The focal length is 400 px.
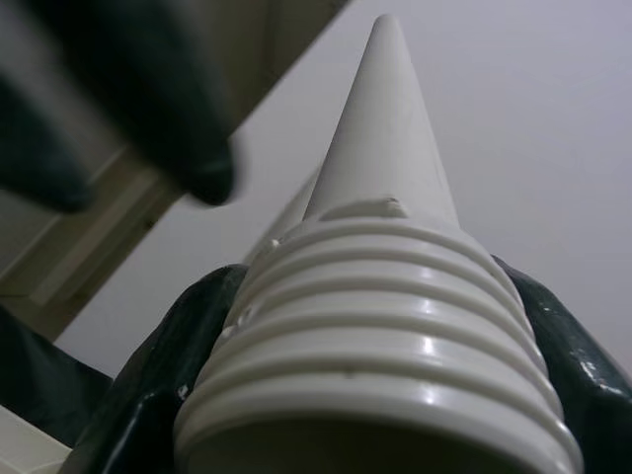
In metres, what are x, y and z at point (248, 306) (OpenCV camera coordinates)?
(-0.010, 0.011, 0.061)

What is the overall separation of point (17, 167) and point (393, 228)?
0.10 m

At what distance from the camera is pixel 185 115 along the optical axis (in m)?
0.08

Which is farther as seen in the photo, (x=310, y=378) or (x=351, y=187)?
(x=351, y=187)

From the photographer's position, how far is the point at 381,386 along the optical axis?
0.164 ft

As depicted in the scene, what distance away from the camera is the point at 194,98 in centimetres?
7.9

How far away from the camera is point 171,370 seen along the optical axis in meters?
0.06

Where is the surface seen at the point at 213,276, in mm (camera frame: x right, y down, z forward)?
(-21, 9, 81)

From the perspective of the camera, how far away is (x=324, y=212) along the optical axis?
2.58 inches

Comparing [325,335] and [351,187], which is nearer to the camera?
[325,335]

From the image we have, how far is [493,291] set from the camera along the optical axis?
6.0 centimetres

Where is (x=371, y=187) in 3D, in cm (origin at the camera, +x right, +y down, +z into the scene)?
(1.1, -0.9, 7.7)

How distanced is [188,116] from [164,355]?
1.78 inches

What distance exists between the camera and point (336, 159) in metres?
0.09

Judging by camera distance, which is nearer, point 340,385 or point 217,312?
point 340,385

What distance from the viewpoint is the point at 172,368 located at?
6.2 centimetres

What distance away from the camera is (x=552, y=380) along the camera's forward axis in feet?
0.21

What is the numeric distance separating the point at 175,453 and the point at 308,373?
24 millimetres
